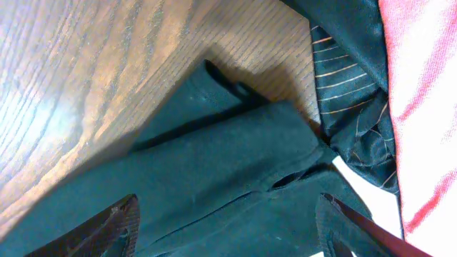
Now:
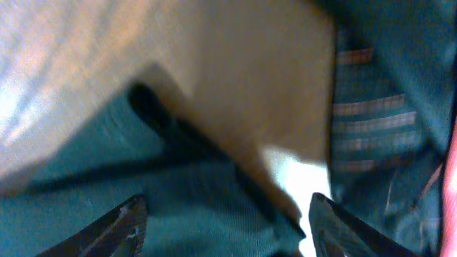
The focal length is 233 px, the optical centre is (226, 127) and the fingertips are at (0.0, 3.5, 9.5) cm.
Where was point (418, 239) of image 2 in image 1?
[384, 152]
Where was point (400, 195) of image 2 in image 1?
[364, 124]
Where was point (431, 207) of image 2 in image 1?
[387, 129]
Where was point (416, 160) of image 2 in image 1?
[372, 100]
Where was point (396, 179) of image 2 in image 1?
[361, 114]
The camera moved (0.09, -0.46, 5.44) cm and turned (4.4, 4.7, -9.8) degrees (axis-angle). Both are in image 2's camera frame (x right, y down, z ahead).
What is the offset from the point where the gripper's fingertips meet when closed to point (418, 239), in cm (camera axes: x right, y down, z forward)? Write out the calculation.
Same point in image 1: (384, 152)
Lens distortion: small
Without the rotation = (384, 152) rotated by (-4.4, -4.7, 9.8) degrees = (352, 193)
Parallax in x = 352 − 418 = -66 px
Pixels from centre = 352 − 226 = 126 px
Depth = (focal length × move right − pixels from centre × move ahead) / parallax = (233 × 0.09 − 126 × 5.44) / (-66) = (20.97 − 685.44) / (-66) = -664.47 / (-66) = 10.1 cm
Right of the camera ≈ 8.5 cm
Down from the camera ≈ 4.9 cm
Offset = (right, down, depth) − fingertips = (8.5, 4.9, 10.1) − (0.0, 3.5, 9.5) = (8.5, 1.4, 0.6) cm
Would the fingertips close on that exact spot? no
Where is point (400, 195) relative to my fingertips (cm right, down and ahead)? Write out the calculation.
Same point in image 1: (364, 124)
Lens distortion: small
Without the rotation = (364, 124) rotated by (-4.4, -4.7, 9.8) degrees = (337, 163)
Parallax in x = 337 − 400 = -63 px
Pixels from centre = 337 − 226 = 111 px
Depth = (focal length × move right − pixels from centre × move ahead) / parallax = (233 × 0.09 − 111 × 5.44) / (-63) = (20.97 − 603.84) / (-63) = -582.87 / (-63) = 9.3 cm
Right of the camera = (x − centre x) × depth / focal length = (400 − 226) × 9.3 / 233 = 6.9 cm
Down from the camera = (y − centre y) × depth / focal length = (195 − 127) × 9.3 / 233 = 2.7 cm
Offset = (right, down, depth) − fingertips = (6.9, 2.7, 9.3) − (0.0, 3.5, 9.5) = (6.9, -0.8, -0.2) cm
Would the fingertips close on that exact spot? no
